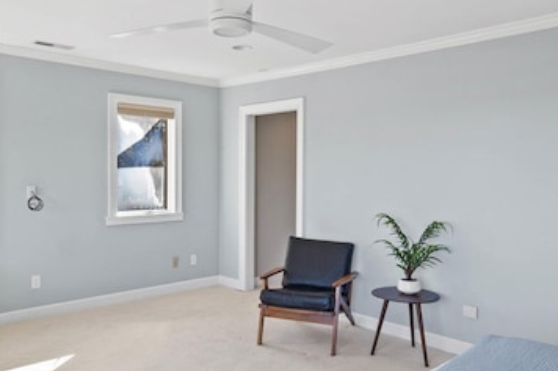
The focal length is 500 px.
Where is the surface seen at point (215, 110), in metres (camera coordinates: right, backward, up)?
(-0.76, -5.86, 0.90)

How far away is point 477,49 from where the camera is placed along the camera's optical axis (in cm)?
377

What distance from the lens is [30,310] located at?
14.8ft

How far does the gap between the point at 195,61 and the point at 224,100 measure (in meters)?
1.10

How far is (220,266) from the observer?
595cm

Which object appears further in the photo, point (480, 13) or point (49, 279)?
point (49, 279)

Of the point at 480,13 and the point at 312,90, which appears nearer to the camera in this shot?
the point at 480,13

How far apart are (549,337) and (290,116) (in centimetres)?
354

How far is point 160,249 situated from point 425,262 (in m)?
2.81

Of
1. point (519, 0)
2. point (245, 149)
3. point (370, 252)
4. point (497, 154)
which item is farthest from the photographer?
point (245, 149)

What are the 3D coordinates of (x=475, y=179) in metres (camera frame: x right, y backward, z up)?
(1.49, -3.80, 0.05)

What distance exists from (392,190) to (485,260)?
940 millimetres

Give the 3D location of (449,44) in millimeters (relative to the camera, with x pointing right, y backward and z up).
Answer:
(1341, -3901, 1118)

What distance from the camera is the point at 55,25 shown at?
143 inches

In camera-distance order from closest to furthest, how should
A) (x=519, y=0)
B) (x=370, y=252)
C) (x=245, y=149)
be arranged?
(x=519, y=0) < (x=370, y=252) < (x=245, y=149)

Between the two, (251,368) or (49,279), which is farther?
(49,279)

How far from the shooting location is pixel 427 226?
4.07 m

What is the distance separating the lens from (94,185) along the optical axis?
4.87 metres

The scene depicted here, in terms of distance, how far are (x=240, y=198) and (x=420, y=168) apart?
2.27 m

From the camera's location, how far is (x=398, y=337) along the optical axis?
4.26 meters

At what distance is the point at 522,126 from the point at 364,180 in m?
1.40

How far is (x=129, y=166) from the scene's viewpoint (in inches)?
206

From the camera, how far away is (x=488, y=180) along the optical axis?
373 centimetres
